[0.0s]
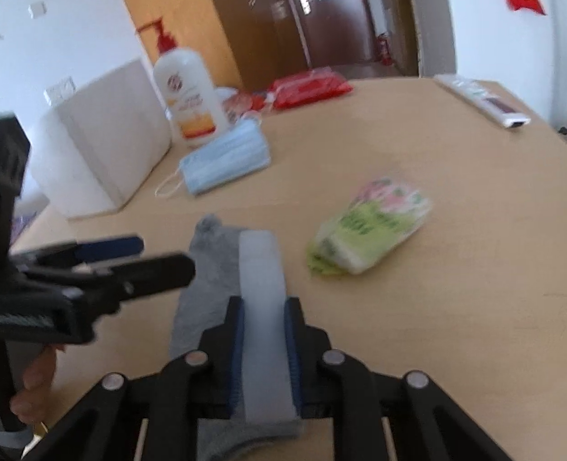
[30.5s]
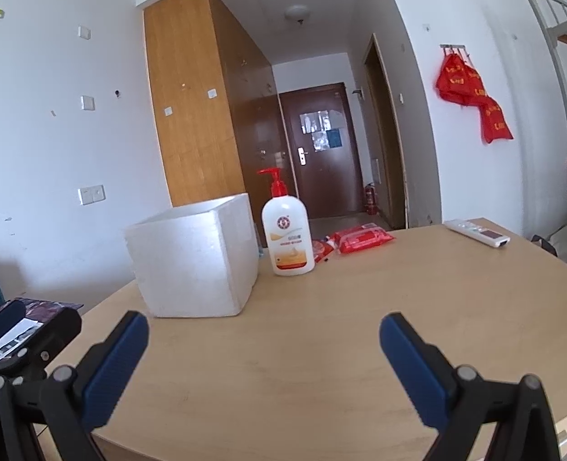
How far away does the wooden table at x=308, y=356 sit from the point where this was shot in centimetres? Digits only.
28.4
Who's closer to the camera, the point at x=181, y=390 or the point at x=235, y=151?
point at x=181, y=390
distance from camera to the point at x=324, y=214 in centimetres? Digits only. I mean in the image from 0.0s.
21.1
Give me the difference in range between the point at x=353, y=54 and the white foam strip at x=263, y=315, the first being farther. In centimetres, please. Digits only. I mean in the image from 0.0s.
314.8
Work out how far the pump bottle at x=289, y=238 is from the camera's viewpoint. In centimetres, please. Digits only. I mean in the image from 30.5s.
49.5
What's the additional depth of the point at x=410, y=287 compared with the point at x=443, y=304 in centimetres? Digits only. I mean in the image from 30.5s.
6.5
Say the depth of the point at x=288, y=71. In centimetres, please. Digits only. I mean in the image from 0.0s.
249.3
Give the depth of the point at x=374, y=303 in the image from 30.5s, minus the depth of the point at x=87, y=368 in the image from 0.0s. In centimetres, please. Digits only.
21.4
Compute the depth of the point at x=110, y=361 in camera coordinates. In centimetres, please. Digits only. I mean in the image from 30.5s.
7.1
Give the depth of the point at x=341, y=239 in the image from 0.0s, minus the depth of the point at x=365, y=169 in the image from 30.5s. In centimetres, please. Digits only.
-393.3
